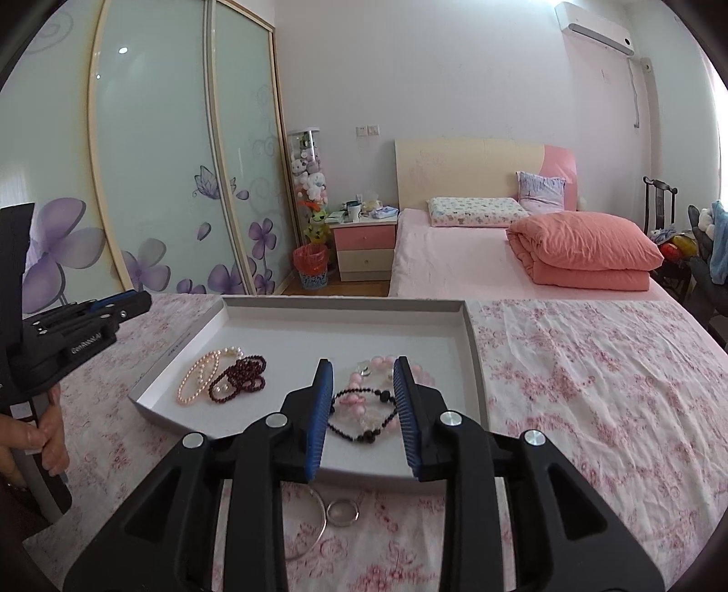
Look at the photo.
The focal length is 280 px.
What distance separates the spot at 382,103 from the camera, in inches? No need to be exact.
69in from the camera.
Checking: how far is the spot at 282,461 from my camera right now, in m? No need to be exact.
The spot at 282,461 sits about 0.06m away.
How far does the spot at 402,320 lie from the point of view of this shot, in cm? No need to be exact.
Its depth is about 32cm.
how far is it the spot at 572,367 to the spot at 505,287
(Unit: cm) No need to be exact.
Roughly 83cm in a straight line.
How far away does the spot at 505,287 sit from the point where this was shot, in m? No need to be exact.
Its depth is about 0.98m.
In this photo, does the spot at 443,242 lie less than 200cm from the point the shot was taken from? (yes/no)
Yes
